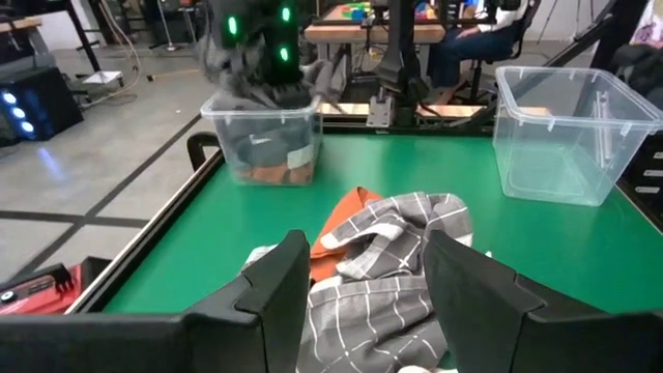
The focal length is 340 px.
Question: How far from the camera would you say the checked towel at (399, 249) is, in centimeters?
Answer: Looking through the camera, the checked towel at (399, 249) is about 33.2 cm away.

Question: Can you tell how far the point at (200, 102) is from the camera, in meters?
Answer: The point at (200, 102) is at a depth of 3.552 m.

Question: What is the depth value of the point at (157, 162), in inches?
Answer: The camera sees the point at (157, 162) at a depth of 99.4 in.

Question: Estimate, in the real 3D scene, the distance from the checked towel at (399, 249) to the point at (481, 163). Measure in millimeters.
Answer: Measured in 3D, the distance from the checked towel at (399, 249) to the point at (481, 163) is 399 mm.

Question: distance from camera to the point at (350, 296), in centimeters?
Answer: Seen from the camera, the point at (350, 296) lies at a depth of 29.6 cm.

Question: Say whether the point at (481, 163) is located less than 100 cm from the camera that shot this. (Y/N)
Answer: Y.

